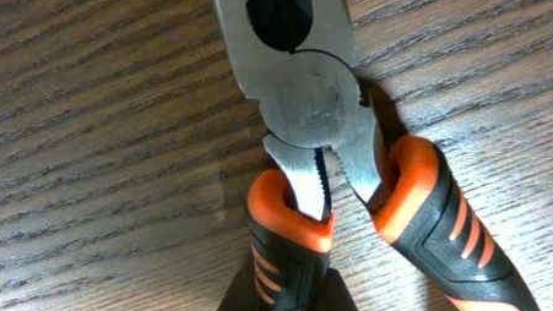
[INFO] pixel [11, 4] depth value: 7 centimetres
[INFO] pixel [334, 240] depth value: 9 centimetres
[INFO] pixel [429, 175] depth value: 7 centimetres
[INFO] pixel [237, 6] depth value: 6 centimetres
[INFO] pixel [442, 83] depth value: 8 centimetres
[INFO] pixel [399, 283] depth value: 10 centimetres
